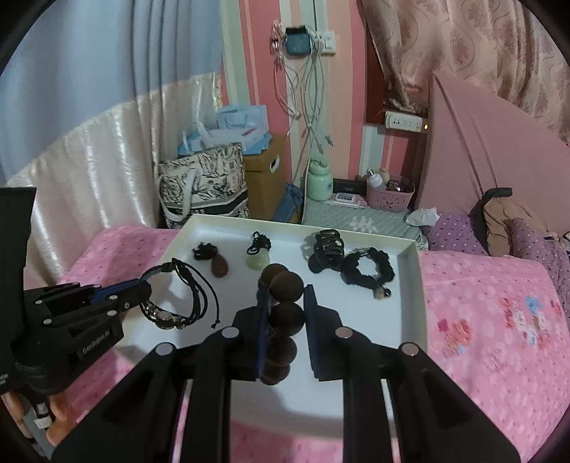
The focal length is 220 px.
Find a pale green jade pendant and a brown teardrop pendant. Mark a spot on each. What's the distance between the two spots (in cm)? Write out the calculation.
Pale green jade pendant: pixel (258, 258), depth ≈ 28.4 cm
Brown teardrop pendant: pixel (219, 265), depth ≈ 28.0 cm
Difference across the image ≈ 5.2 cm
Depth difference = 28.4 - 28.0 = 0.4 cm
Straight-line distance = √(difference across the image² + depth difference²) = √(5.2² + 0.4²) = 5.2 cm
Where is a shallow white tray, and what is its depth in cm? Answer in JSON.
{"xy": [409, 285], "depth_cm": 23.3}
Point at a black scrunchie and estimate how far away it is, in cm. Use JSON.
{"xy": [367, 270], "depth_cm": 26.7}
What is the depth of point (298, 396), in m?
0.169
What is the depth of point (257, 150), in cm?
65.3
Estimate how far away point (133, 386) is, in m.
0.041
